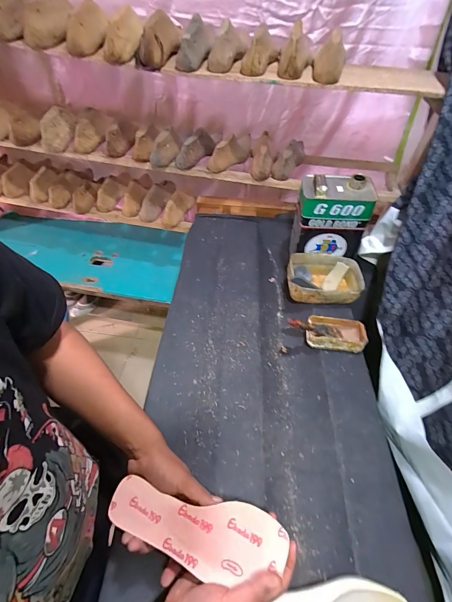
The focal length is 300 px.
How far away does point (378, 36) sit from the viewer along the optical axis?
3.358 ft

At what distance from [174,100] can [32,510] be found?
4.125 ft

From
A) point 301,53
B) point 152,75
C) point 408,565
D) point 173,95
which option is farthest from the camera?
point 173,95

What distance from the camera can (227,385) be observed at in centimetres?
63.2

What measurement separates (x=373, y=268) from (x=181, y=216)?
25.60 inches

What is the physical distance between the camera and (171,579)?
0.394m

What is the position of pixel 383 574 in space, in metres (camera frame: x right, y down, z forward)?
(0.231, 0.398, 0.452)

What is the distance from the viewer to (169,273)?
121.0 centimetres

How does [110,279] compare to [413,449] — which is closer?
[413,449]

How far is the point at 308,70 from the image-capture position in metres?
0.695

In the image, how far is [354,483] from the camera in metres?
0.527

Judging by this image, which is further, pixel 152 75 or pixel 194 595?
pixel 152 75

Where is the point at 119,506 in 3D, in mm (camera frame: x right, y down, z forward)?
(-143, 273, 418)

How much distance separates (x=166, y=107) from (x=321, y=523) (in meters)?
1.306

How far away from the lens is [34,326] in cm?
32.3

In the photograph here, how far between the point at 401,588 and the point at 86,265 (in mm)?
1266

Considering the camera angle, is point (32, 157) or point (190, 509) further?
point (32, 157)

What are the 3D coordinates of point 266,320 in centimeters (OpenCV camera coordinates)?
(10.4, 4.7, 75.7)

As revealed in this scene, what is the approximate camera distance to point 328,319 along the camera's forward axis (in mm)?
705

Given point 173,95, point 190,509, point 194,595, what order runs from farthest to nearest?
point 173,95
point 190,509
point 194,595

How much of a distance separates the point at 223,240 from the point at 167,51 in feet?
1.615

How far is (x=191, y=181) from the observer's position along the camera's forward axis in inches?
49.60

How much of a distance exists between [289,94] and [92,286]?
1005 mm
